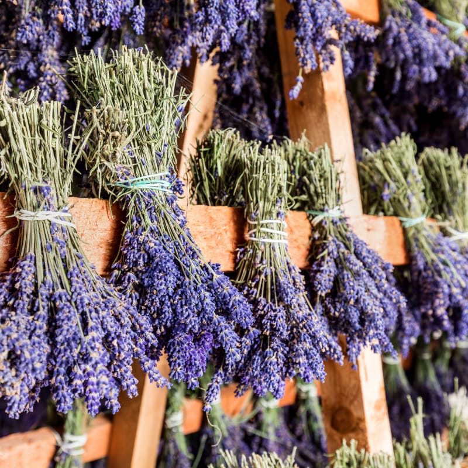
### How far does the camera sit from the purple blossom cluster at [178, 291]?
64 centimeters.

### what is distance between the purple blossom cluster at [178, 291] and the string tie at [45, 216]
13 centimeters.

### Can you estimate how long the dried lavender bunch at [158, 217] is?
33 centimeters.

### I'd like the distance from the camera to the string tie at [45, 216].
62 centimeters.

